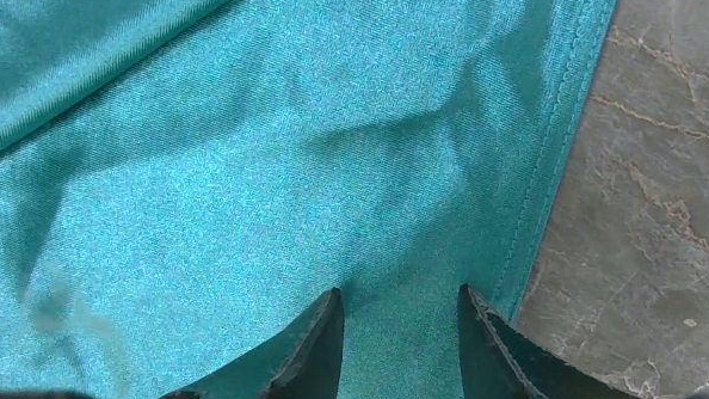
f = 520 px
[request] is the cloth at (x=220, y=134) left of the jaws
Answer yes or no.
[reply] Yes
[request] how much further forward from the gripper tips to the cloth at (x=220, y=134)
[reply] 0.036 m
